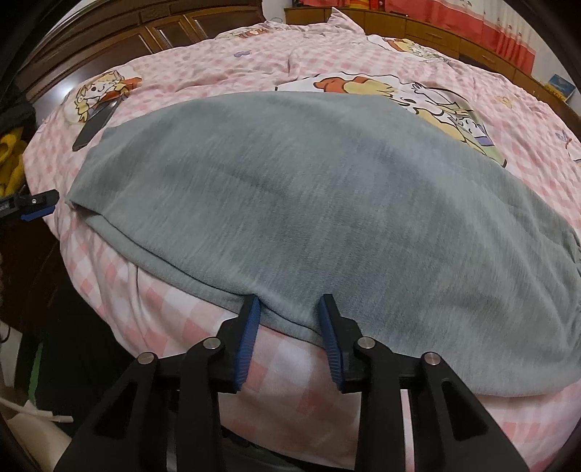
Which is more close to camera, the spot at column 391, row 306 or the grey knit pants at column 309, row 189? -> spot at column 391, row 306
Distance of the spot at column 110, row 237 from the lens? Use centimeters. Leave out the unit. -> 15
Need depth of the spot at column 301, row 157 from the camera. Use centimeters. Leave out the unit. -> 14
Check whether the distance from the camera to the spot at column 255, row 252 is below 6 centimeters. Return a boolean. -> false
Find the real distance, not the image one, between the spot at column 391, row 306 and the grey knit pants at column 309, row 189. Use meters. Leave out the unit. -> 0.08
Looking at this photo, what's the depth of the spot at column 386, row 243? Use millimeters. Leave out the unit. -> 110
